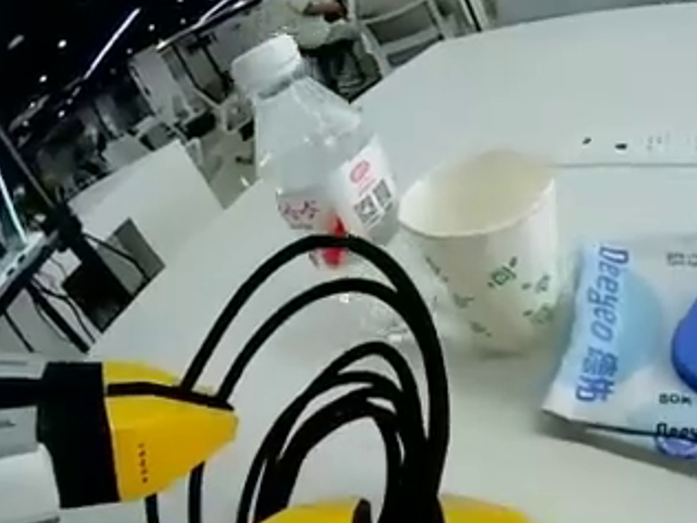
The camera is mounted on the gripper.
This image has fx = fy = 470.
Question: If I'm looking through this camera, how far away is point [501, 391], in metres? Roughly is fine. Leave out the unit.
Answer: 0.22

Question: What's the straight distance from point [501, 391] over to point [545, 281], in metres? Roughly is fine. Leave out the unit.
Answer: 0.06

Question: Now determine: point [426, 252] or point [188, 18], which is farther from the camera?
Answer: point [188, 18]

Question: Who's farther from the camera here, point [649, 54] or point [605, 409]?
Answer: point [649, 54]

